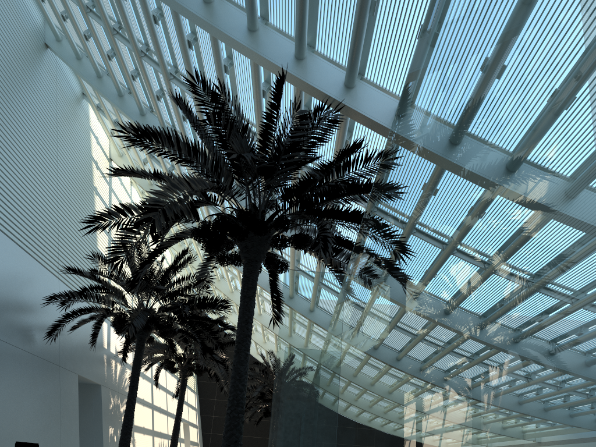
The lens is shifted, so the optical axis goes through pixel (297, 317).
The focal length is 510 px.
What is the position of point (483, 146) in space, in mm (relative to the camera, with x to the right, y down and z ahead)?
(392, -363, 1072)

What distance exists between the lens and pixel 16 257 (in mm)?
12002

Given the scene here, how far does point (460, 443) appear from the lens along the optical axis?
1065 mm

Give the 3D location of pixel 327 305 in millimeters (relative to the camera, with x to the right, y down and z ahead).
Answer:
(242, -102, 4097)

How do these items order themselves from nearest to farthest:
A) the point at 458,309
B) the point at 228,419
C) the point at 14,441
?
1. the point at 458,309
2. the point at 228,419
3. the point at 14,441

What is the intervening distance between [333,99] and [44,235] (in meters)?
9.49

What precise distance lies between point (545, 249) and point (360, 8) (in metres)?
7.19

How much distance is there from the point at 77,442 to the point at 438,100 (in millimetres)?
14903

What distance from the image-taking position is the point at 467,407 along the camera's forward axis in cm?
104

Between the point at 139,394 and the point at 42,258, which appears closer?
the point at 42,258

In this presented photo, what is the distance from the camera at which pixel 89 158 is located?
61.1 ft

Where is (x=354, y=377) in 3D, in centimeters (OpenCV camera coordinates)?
(33, 35, 298)

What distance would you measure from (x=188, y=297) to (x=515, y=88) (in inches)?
496

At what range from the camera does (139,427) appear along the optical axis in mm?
20718

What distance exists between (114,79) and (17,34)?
8.55 feet

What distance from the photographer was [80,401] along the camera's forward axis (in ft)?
54.4

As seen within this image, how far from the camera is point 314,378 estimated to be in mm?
3925

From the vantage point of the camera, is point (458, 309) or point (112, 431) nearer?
point (458, 309)

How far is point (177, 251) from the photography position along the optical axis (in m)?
26.9

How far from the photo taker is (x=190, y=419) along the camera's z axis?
32.5m

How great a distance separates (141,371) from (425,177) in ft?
72.0

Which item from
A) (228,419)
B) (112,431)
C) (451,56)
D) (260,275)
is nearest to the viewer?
(451,56)

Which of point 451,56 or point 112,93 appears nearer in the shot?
point 451,56
